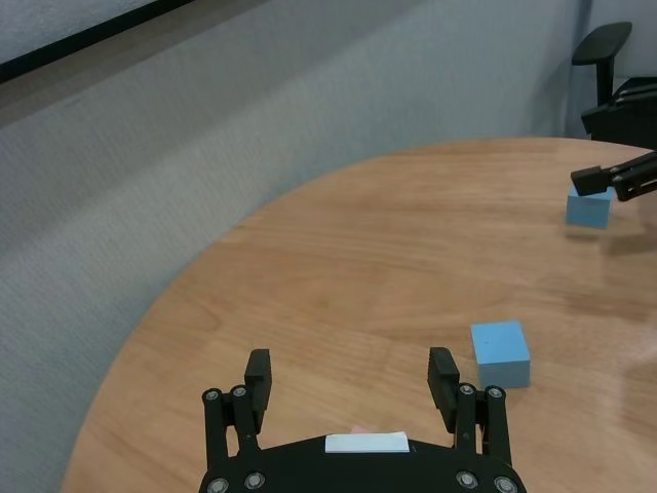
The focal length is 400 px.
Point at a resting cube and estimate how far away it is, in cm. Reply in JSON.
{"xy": [498, 341], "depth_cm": 25.0}
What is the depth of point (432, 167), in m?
0.478
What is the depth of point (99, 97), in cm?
37.5
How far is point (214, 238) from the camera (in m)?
0.504
